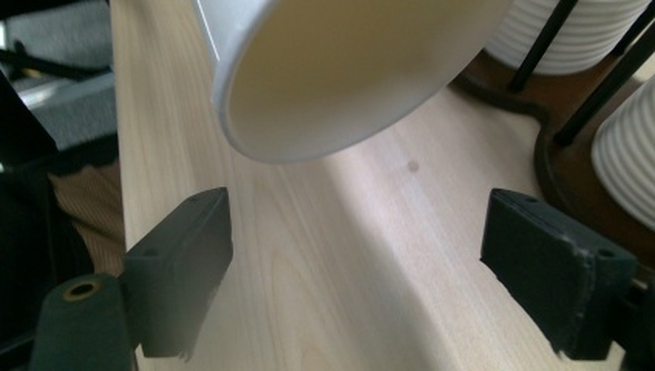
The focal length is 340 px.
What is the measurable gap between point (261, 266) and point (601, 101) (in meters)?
0.161

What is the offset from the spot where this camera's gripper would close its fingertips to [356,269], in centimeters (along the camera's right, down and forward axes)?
(0.4, 3.2, 4.1)

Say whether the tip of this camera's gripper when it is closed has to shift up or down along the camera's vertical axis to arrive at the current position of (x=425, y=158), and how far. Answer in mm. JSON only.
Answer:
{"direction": "up", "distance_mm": 21}

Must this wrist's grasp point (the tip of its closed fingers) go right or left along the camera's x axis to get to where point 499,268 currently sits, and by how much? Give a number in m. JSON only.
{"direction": "right", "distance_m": 0.037}

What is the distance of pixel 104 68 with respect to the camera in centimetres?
120.9

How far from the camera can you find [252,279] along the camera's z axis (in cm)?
15.5

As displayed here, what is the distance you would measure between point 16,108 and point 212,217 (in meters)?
0.447

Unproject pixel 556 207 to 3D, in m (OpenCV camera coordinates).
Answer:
(0.105, 0.010, 0.152)

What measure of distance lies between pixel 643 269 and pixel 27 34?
1942 millimetres

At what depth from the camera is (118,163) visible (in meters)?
0.346

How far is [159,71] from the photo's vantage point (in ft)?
0.740

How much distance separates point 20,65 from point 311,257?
140.0cm

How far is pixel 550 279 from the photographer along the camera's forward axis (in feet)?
0.231

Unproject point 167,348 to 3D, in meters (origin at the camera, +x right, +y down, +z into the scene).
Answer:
(-0.027, 0.028, 0.057)

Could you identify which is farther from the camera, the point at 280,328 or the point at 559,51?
the point at 559,51

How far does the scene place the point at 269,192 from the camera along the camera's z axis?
0.575 ft

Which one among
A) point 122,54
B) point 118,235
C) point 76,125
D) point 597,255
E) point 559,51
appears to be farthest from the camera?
point 76,125

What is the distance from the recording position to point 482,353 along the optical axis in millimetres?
133

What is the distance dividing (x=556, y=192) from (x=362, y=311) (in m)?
0.103

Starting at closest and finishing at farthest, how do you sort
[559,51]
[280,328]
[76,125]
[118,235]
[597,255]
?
1. [597,255]
2. [280,328]
3. [559,51]
4. [118,235]
5. [76,125]

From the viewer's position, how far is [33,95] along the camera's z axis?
1.165m

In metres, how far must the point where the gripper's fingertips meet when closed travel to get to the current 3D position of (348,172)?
0.066

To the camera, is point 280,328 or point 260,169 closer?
point 280,328

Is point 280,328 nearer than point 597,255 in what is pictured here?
No

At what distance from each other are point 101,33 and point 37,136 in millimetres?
1225

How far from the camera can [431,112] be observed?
191mm

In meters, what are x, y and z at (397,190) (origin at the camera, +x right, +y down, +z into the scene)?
(0.036, 0.003, 0.170)
